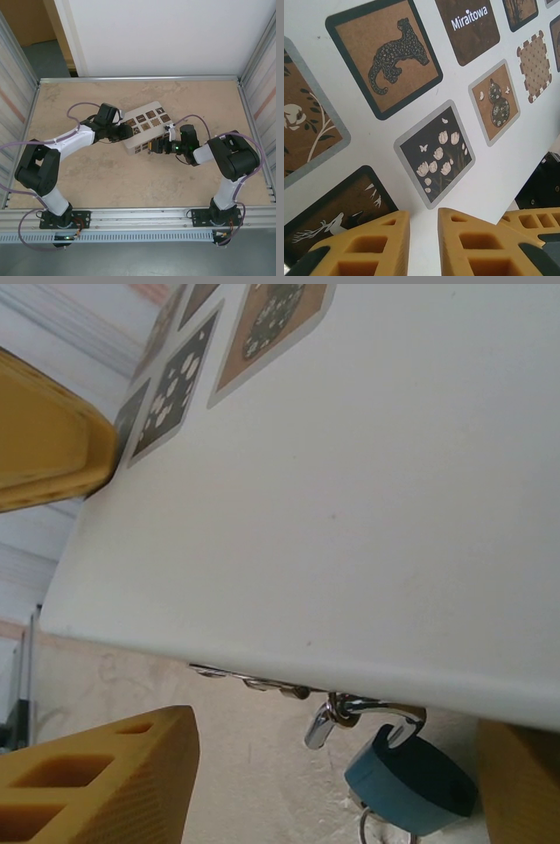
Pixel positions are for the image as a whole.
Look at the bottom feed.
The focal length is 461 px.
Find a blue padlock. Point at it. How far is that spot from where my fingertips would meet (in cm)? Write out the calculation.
Where the fingertips would meet: at (336, 726), depth ≈ 9.4 cm
Blue padlock: at (412, 779), depth ≈ 10.3 cm
Ahead = object depth - fingertip depth = 10.3 - 9.4 = 0.9 cm
Right of the fingertips ≈ 1.7 cm
Down from the fingertips ≈ 1.5 cm
Straight-line distance = √(ahead² + right² + down²) = √(0.9² + 1.7² + 1.5²) = 2.4 cm
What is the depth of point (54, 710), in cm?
40.7
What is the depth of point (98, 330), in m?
0.608
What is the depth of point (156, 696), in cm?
25.9
